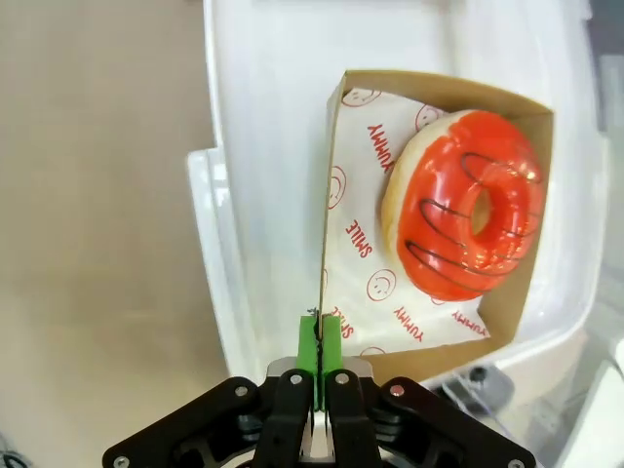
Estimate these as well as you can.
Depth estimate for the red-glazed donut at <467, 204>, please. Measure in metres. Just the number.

0.142

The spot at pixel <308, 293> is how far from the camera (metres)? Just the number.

0.212

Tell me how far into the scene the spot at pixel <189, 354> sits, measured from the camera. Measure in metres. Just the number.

0.217

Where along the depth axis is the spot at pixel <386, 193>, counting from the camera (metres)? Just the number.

0.162

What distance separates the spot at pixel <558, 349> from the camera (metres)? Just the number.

0.290

